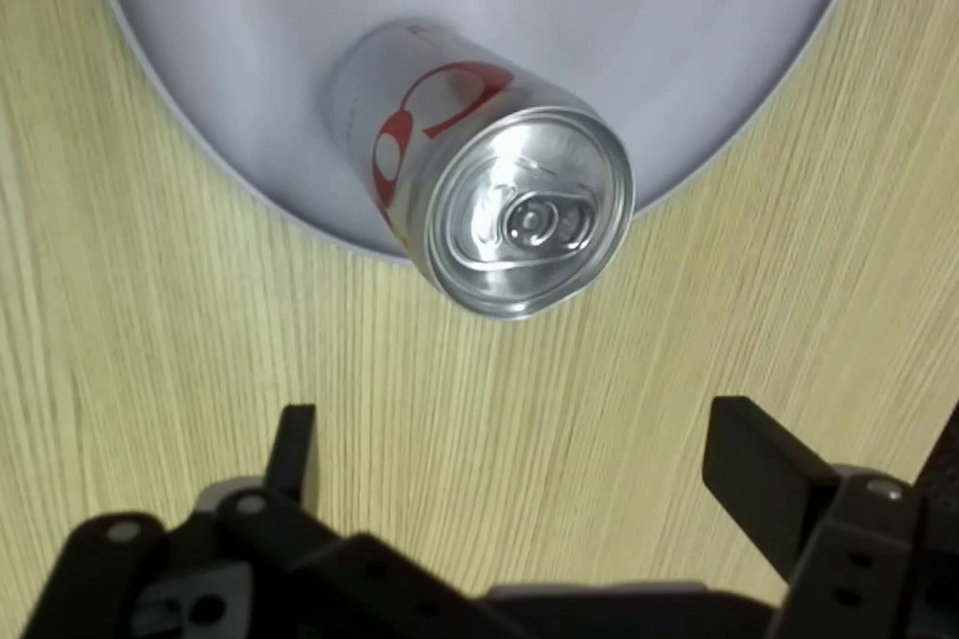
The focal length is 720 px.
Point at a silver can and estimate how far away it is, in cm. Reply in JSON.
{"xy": [491, 161], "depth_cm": 16.3}
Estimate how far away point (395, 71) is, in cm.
20.3
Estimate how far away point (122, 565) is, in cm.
9.7
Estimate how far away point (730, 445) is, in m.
0.15
